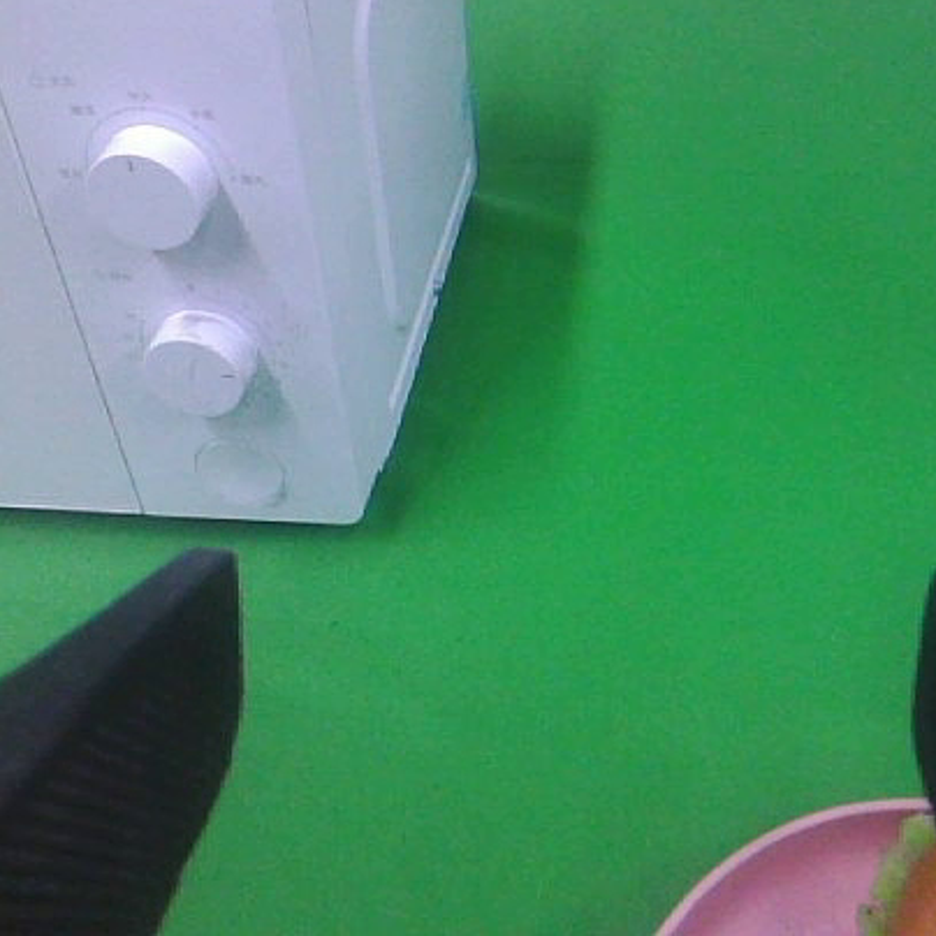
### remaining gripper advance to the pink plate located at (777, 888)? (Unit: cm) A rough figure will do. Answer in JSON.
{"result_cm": 17}

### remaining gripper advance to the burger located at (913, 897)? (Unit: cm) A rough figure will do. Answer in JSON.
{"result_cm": 12}

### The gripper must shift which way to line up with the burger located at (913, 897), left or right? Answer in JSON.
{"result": "right"}

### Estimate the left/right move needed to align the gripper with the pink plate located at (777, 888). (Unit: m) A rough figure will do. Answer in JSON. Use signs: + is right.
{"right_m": 0.06}

